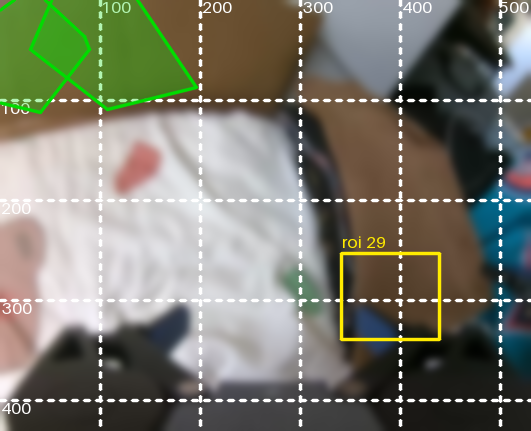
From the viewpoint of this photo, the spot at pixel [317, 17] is 25.5 cm away.
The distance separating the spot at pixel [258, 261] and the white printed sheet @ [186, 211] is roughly 9.0 cm.
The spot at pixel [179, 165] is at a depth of 29.7 cm.
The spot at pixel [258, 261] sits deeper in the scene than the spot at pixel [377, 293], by 5.0 cm.
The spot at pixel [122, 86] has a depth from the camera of 28.6 cm.
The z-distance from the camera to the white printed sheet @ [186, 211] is 27.3 cm.
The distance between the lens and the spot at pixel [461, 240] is 30.5 cm.
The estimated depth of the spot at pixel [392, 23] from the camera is 29.6 cm.
